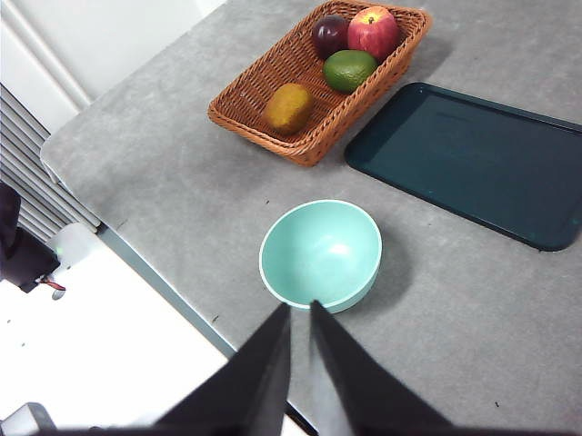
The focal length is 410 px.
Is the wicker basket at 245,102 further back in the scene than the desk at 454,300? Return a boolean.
true
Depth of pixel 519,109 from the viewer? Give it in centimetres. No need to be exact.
approx. 48 centimetres
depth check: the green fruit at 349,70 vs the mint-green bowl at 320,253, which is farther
the green fruit
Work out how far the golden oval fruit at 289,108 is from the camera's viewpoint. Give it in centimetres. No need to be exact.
approx. 52 centimetres
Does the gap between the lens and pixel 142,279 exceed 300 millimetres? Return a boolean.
true
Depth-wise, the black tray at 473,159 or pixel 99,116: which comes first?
the black tray at 473,159
